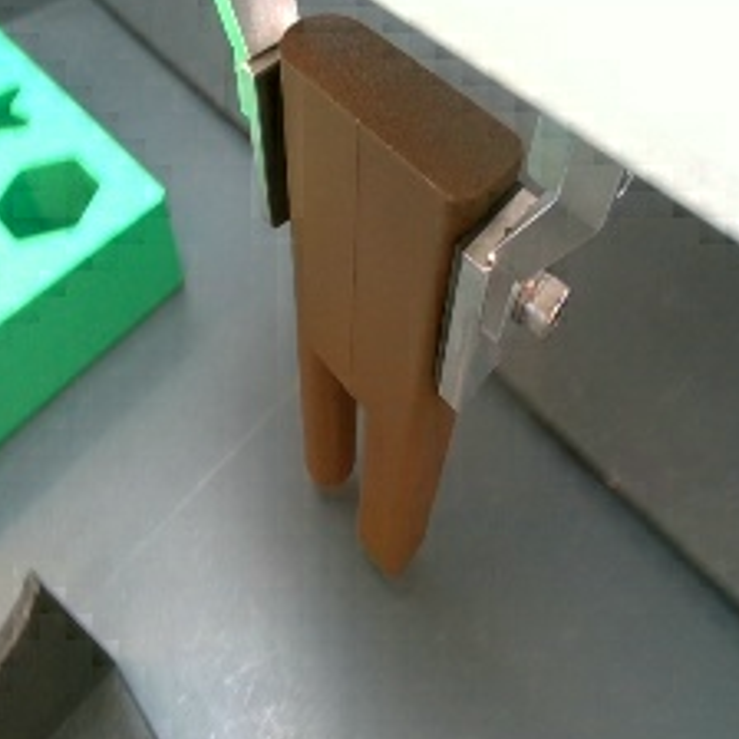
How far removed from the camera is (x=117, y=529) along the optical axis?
0.235 m

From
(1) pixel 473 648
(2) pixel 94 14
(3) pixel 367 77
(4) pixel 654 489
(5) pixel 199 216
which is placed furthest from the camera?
(2) pixel 94 14

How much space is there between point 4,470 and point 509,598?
9.73 inches

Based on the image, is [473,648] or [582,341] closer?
[473,648]

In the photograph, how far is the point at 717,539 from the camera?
23.7cm

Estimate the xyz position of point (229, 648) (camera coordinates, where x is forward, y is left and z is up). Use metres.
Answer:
(0.215, 0.060, -0.089)

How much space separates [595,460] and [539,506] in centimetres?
3.3

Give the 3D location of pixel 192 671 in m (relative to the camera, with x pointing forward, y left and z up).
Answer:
(0.210, 0.074, -0.095)

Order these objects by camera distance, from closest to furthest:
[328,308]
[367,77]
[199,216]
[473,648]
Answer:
[367,77], [328,308], [473,648], [199,216]

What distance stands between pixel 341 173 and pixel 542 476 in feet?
0.599

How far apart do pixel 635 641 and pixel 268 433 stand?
0.185m

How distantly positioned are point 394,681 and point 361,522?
0.051 m

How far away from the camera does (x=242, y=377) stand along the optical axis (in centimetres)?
28.0

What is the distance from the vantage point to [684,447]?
0.795ft

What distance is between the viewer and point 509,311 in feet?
0.391

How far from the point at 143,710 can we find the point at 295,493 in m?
0.094

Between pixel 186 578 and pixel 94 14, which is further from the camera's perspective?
pixel 94 14

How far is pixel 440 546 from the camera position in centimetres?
24.4

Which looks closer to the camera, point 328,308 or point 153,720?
point 328,308

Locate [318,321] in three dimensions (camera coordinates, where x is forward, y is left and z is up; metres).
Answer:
(0.172, 0.017, 0.012)

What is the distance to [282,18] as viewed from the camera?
139 millimetres

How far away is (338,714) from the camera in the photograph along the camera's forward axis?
0.207m

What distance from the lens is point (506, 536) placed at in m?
0.249
